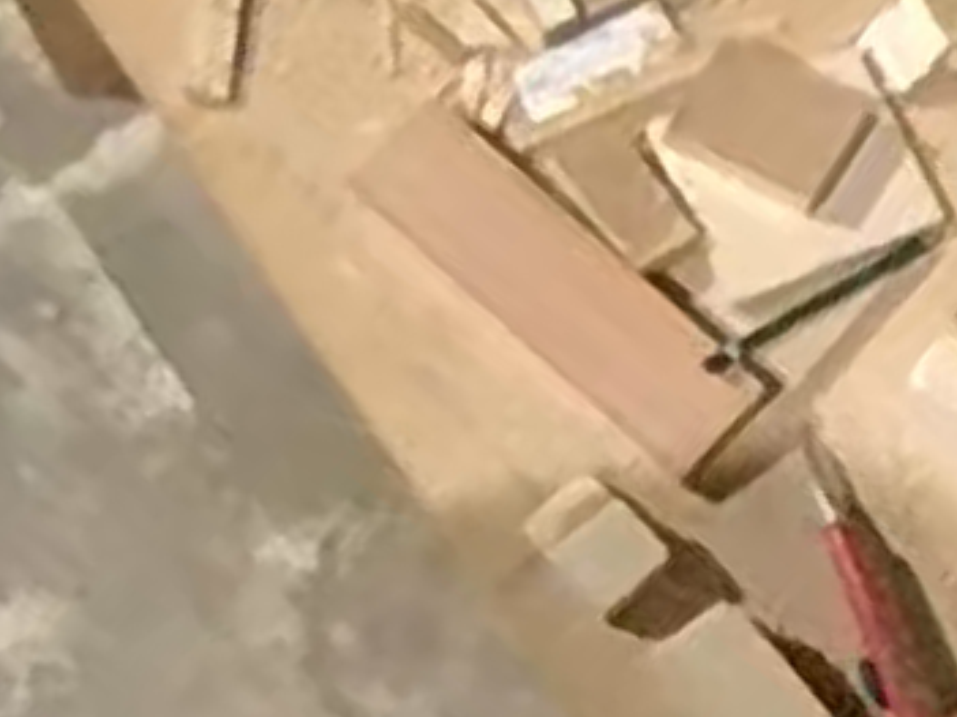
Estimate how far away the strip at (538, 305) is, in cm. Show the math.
Edges: (385, 134), (727, 442)
True size: about 19.0 cm
Apparent size = sqrt((727 - 385)^2 + (442 - 134)^2) = 460 px
Focal length: about 1880 px
Depth = focal length * true size / apparent size = 1880 * 19.0 / 460 = 77.7 cm
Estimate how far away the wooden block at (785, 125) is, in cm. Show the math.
Edges: (695, 77), (853, 162)
True size: about 7.5 cm
Apparent size = sqrt((853 - 695)^2 + (162 - 77)^2) = 179 px
Depth = focal length * true size / apparent size = 1880 * 7.5 / 179 = 78.8 cm
